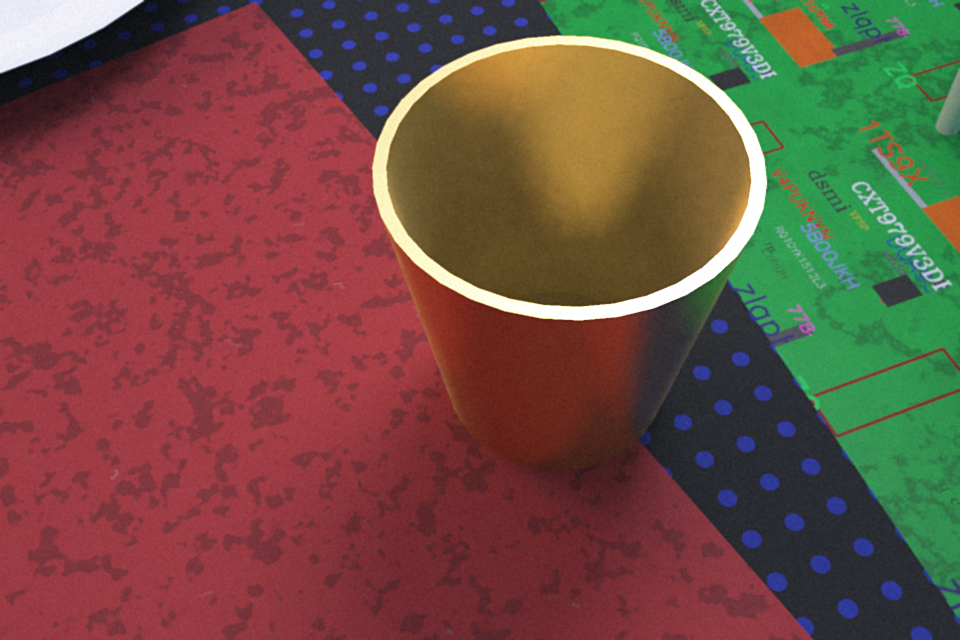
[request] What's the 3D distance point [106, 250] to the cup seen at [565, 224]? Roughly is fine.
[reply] 15 cm
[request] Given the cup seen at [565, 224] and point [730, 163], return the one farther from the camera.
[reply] the cup seen at [565, 224]
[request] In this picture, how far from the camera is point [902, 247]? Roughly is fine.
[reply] 128 cm
